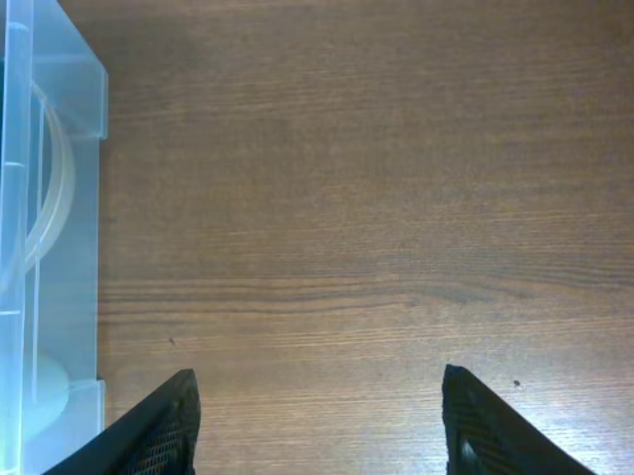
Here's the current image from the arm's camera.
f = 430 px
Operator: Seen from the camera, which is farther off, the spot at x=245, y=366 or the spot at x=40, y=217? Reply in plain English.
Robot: The spot at x=245, y=366, by depth.
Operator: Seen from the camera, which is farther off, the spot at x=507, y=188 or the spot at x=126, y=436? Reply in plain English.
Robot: The spot at x=507, y=188, by depth.
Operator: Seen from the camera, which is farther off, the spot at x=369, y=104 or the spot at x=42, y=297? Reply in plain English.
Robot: The spot at x=369, y=104, by depth.
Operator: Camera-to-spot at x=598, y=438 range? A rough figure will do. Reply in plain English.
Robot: Maybe 34 cm.
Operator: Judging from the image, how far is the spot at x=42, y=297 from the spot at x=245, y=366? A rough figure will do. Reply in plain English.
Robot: My estimate is 15 cm.
